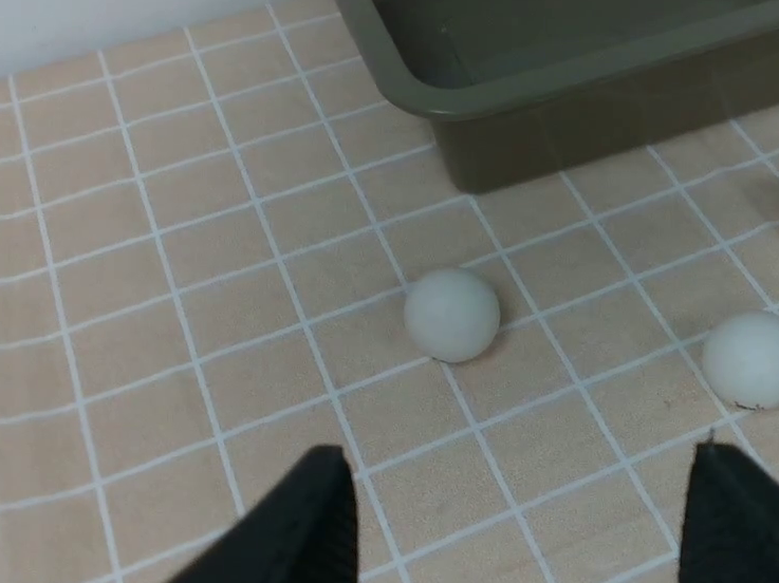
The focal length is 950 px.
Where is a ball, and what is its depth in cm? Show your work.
Location: (449, 302)
Opposite edges: (404, 315), (499, 315)
Size in pixels = 499 - 404 = 95 px
Real size: about 3.9 cm
Depth = focal length * real size / size in pixels = 950 * 3.9 / 95 = 39.0 cm
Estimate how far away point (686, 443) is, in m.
0.383
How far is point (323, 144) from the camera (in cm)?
48.7
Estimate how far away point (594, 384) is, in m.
0.400
